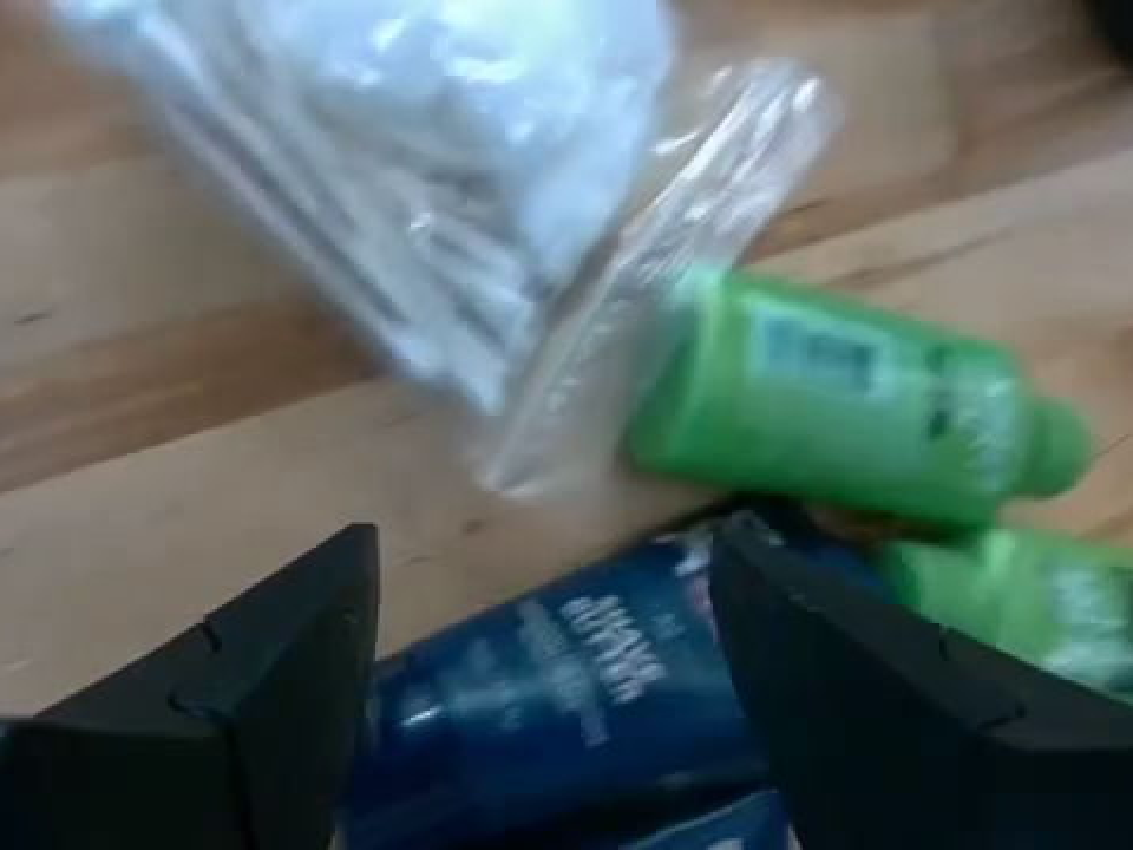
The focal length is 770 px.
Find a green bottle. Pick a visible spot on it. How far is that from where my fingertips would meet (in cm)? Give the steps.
Where the fingertips would meet: at (542, 566), depth ≈ 11.0 cm
Green bottle: at (827, 402), depth ≈ 13.1 cm
Forward = object depth − fingertip depth = 13.1 − 11.0 = 2.1 cm
Right of the fingertips ≈ 5.1 cm
Down from the fingertips ≈ -2.4 cm
Total distance = √(forward² + right² + down²) = √(2.1² + 5.1² + (-2.4)²) = 6.0 cm
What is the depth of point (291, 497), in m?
0.126
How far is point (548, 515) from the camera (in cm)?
14.2
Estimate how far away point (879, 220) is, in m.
0.168
